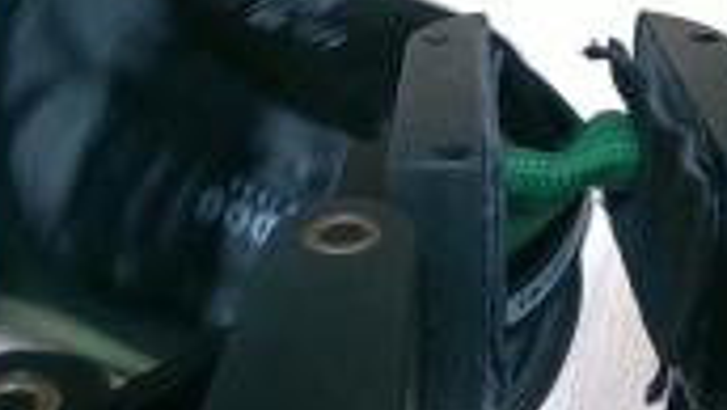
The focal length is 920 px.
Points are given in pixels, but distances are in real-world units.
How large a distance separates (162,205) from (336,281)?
7.8 centimetres

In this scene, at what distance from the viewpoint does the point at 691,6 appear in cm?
20.0

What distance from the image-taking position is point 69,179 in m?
0.15

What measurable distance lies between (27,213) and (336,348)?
3.84 inches

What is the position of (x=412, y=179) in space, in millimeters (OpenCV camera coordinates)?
(5, -2, 83)

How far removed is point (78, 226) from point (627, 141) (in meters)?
0.09

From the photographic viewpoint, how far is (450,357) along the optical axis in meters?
0.09

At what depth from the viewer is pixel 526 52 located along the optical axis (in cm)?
19.5

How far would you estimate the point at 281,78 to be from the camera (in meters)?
0.14

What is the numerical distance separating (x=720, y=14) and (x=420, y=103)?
136 mm

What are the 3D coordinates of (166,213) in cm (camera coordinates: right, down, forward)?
(-2.9, 0.1, 14.6)

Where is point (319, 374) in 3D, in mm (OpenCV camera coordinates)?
(-3, 11, 65)

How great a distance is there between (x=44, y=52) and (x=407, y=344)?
10.6cm

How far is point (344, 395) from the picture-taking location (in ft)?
0.21

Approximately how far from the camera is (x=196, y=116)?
15.1cm

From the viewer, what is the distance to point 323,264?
7.6 cm

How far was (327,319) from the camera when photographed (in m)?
0.07
